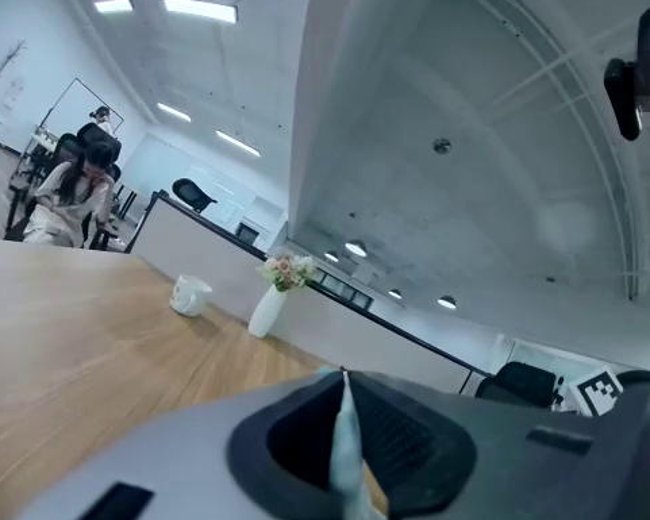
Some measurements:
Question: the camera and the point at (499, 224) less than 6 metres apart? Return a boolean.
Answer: true

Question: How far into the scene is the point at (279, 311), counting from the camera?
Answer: 0.68 metres

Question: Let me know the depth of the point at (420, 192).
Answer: 3.40 metres

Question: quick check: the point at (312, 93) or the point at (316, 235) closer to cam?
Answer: the point at (312, 93)

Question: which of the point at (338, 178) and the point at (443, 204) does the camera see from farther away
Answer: the point at (338, 178)

